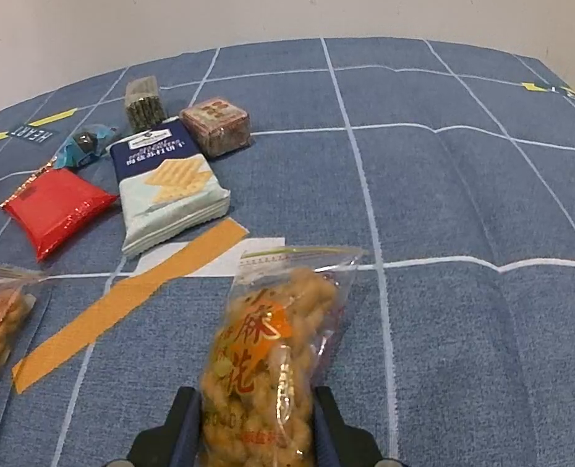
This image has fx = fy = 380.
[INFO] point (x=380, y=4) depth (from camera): 39.3 centimeters
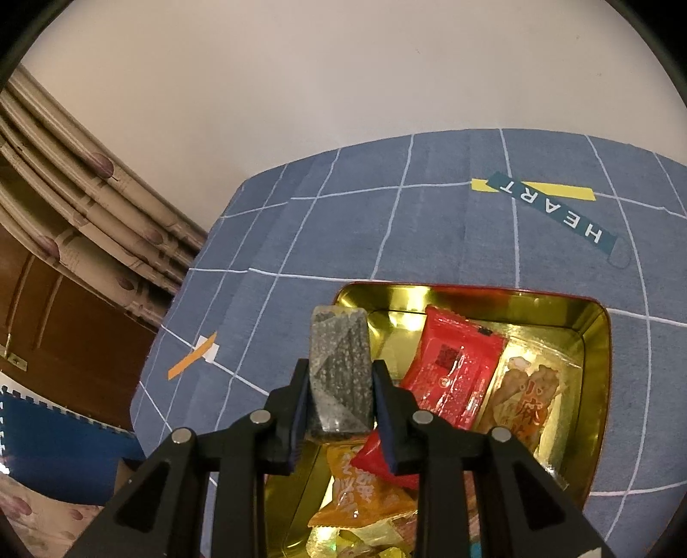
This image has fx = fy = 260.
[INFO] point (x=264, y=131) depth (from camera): 39.9 centimeters
